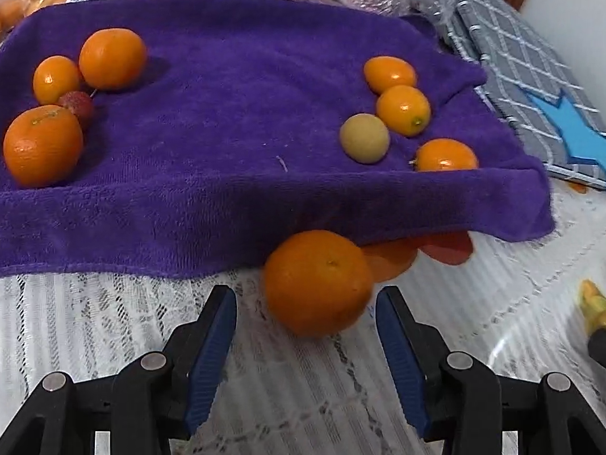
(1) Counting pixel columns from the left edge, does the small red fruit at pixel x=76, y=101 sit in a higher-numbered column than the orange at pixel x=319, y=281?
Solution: no
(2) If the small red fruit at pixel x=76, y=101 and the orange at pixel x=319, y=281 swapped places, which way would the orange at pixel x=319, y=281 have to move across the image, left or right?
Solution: left
